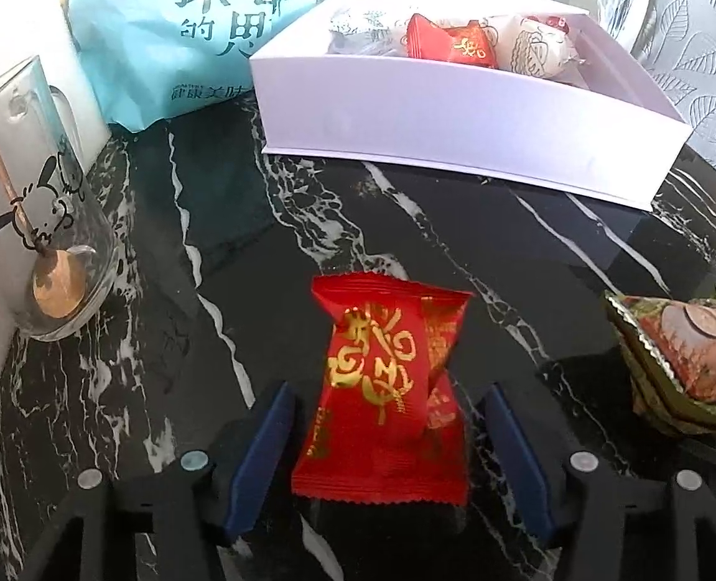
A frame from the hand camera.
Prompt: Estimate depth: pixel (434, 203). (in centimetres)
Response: 17.6 cm

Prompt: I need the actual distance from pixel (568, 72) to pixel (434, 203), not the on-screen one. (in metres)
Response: 0.171 m

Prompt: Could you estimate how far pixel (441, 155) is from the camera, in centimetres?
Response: 18.0 cm

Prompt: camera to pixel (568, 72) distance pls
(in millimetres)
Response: 216 mm

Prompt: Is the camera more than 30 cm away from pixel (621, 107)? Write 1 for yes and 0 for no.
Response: 0

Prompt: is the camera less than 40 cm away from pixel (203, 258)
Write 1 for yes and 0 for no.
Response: 1

